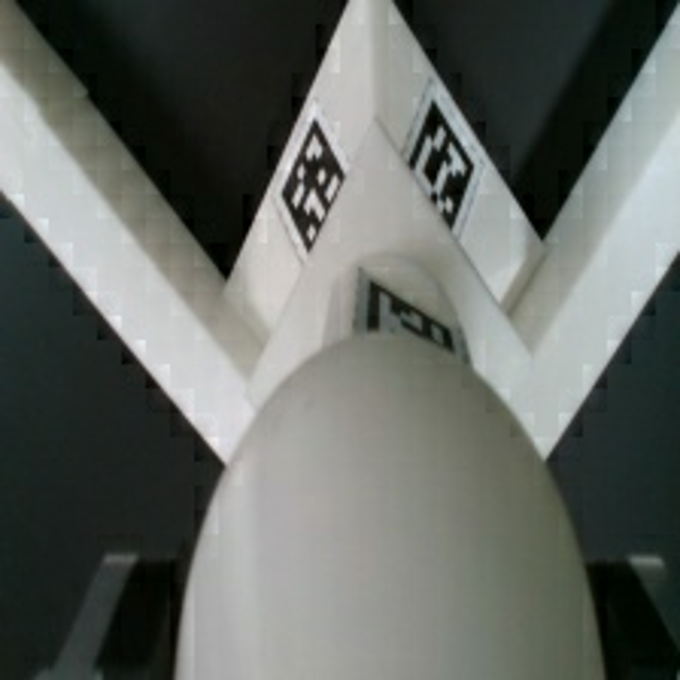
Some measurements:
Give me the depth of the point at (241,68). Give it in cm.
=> 17.7cm
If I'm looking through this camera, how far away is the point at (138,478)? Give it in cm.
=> 21.6cm
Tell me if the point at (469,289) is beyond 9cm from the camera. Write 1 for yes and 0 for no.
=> 1
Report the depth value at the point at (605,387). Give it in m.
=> 0.197m
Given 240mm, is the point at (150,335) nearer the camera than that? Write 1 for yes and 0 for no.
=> 1
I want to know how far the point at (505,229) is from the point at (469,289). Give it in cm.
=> 5.5cm
